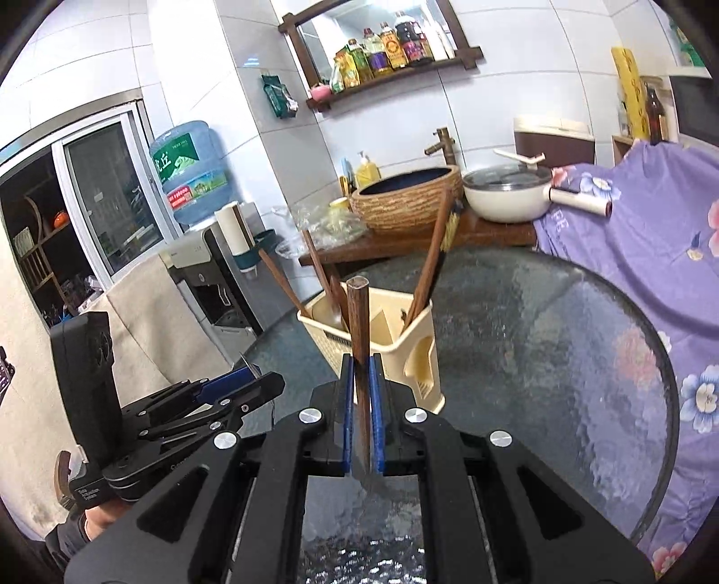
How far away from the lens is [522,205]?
0.606 metres

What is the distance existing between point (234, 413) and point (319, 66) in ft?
4.482

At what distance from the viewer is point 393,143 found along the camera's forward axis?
3.480ft

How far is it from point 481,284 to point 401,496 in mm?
412

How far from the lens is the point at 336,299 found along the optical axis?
0.340 m

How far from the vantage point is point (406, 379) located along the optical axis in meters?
0.245

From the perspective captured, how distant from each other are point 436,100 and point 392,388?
1.153m

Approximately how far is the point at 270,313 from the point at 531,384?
0.991m

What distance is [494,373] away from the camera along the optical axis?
0.330 metres

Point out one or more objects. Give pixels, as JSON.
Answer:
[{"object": "wooden chopstick", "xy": [358, 315]}]

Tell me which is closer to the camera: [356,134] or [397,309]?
[397,309]

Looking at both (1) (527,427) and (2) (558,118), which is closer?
(1) (527,427)

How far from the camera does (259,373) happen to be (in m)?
0.237

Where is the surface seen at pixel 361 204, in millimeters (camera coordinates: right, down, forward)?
(6, -274, 855)

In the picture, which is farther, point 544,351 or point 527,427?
point 544,351

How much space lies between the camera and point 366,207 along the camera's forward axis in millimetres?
839

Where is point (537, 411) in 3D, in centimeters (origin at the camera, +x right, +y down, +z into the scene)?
(21.1, 14.3, 25.5)

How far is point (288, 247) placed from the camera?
99.4 centimetres
